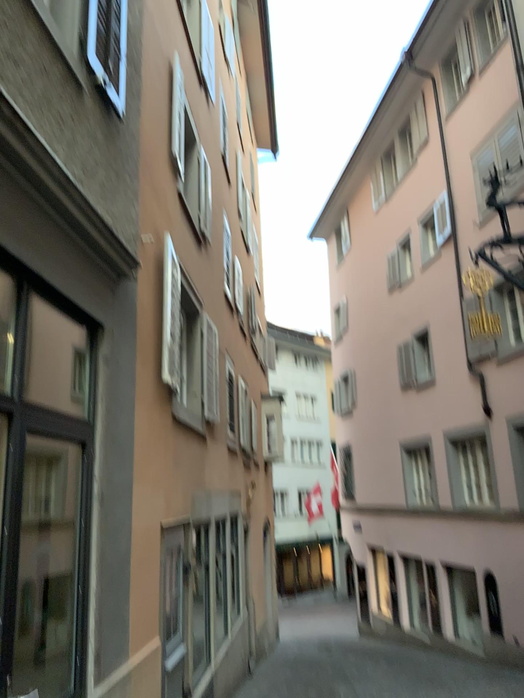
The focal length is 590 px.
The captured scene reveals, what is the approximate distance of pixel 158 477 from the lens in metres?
4.87

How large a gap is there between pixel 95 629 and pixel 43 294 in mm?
2035

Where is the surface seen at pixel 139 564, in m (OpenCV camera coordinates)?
(-0.91, 1.61, 4.32)

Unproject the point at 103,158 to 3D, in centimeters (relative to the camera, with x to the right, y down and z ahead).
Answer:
(-111, -132, 409)

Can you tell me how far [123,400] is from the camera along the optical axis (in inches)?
163

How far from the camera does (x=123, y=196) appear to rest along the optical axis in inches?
175

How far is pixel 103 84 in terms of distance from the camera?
410 centimetres

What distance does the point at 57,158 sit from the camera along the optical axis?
126 inches

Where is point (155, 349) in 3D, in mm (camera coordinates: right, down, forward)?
(-907, 17, 4941)

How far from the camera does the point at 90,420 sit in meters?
3.65

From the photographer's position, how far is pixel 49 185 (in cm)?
301

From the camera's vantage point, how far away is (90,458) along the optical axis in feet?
12.0

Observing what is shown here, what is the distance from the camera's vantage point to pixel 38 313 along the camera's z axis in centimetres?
306

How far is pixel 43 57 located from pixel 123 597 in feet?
11.1
